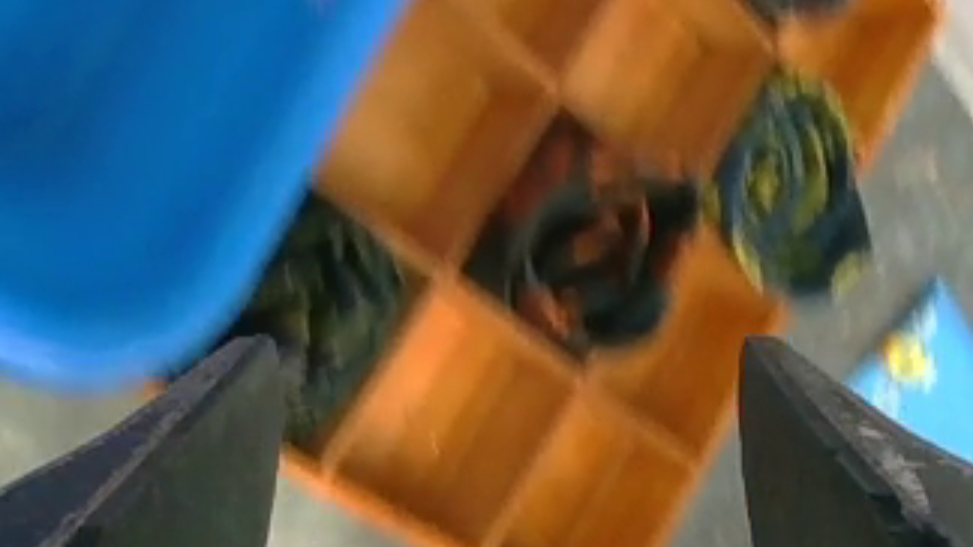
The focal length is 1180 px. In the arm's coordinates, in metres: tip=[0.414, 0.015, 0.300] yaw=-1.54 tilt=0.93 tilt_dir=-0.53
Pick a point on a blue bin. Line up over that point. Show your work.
Blue bin: pixel (1, 91)
Going straight down, the gripper lands at: (18, 181)
Offset right in the picture ≈ 0.002 m
Offset up in the picture ≈ 0.026 m
Picture right, in the arm's axes = (cos(yaw), sin(yaw)) = (cos(-1.54), sin(-1.54)) = (0.031, -1.000)
Picture up, in the arm's axes = (-sin(yaw), cos(yaw)) = (1.000, 0.031)
Move = offset right * picture right + offset up * picture up = 0.002 * (0.031, -1.000) + 0.026 * (1.000, 0.031) = (0.026, -0.001) m
Target = tip + move = (0.414, 0.015) + (0.026, -0.001) = (0.440, 0.014) m
Length of the move = sqrt(0.026^2 + (-0.001)^2) = 0.026 m
Lined up already (within 0.02 m)? 0.026 >= 0.02, so no
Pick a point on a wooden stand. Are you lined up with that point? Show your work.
Wooden stand: pixel (536, 467)
Going straight down, the gripper lands at: (18, 181)
Offset right in the picture ≈ 0.188 m
Offset up in the picture ≈ -0.129 m
Picture right, in the arm's axes = (cos(yaw), sin(yaw)) = (cos(-1.54), sin(-1.54)) = (0.031, -1.000)
Picture up, in the arm's axes = (-sin(yaw), cos(yaw)) = (1.000, 0.031)
Move = offset right * picture right + offset up * picture up = 0.188 * (0.031, -1.000) + (-0.129) * (1.000, 0.031) = (-0.123, -0.192) m
Target = tip + move = (0.414, 0.015) + (-0.123, -0.192) = (0.291, -0.177) m
Length of the move = sqrt((-0.123)^2 + (-0.192)^2) = 0.228 m
Lined up (within 0.02 m)? 0.228 >= 0.02, so no
